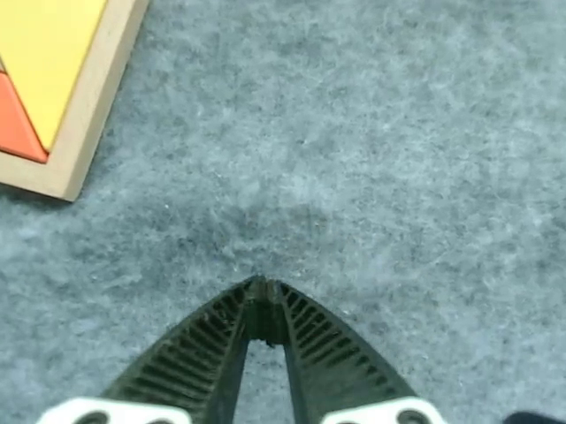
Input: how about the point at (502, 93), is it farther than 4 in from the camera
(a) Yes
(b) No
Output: a
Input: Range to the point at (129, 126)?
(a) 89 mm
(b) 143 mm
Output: b
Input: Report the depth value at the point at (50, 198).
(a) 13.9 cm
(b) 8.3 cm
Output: a
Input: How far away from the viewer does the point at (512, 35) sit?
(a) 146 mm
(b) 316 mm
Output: a
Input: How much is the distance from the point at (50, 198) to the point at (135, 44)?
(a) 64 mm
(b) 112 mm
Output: a
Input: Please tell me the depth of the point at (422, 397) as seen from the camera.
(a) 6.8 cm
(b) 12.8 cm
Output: b
